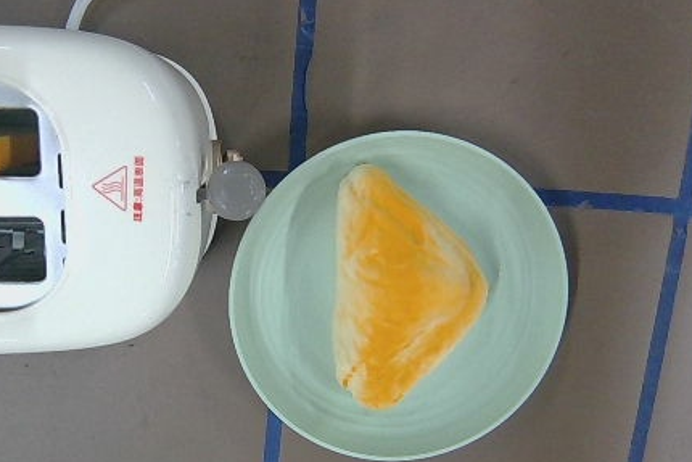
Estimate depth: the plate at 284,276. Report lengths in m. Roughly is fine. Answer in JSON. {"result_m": 0.45}
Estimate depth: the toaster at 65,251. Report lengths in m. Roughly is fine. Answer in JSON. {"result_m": 0.29}
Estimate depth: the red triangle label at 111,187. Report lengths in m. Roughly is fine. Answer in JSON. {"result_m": 0.29}
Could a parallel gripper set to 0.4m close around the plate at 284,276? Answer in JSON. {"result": true}
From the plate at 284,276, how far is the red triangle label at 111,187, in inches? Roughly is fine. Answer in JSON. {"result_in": 7}
